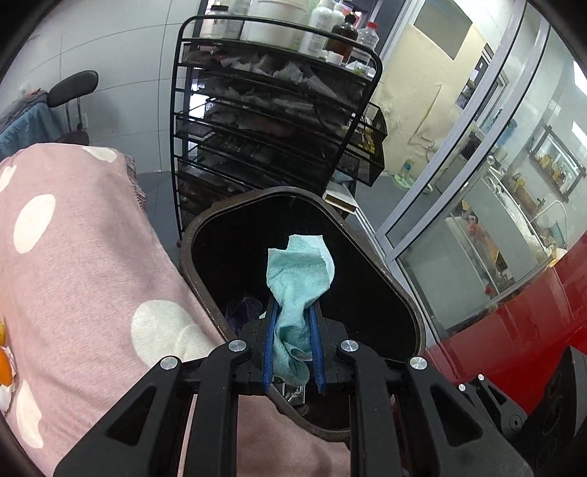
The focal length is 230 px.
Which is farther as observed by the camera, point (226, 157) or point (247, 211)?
point (226, 157)

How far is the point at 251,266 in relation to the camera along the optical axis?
0.405m

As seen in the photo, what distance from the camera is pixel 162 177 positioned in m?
1.117

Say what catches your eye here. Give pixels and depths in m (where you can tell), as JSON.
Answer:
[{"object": "dark bin", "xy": [400, 294], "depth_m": 0.264}, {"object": "crumpled teal tissue", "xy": [299, 279], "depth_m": 0.111}, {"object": "pink dotted blanket", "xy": [84, 264]}]

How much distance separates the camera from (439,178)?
91.0 centimetres

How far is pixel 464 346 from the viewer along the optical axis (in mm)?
609

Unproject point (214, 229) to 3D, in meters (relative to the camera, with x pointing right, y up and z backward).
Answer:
(-0.097, 0.020, -0.261)

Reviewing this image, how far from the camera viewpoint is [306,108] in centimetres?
42.0

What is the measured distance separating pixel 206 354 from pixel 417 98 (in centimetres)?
182.9

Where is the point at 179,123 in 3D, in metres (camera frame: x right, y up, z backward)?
(-0.333, 0.356, -0.519)

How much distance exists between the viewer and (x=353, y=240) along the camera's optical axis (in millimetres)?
294

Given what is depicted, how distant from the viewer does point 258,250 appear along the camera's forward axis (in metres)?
0.376

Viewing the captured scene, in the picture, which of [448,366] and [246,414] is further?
[448,366]

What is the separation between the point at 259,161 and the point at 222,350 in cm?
53.9

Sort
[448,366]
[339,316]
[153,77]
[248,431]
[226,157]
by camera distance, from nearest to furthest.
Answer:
[248,431], [339,316], [226,157], [448,366], [153,77]

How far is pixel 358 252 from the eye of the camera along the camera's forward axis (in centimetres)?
29.4

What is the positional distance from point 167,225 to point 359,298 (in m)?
0.966

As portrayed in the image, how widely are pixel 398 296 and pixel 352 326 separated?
0.121 meters
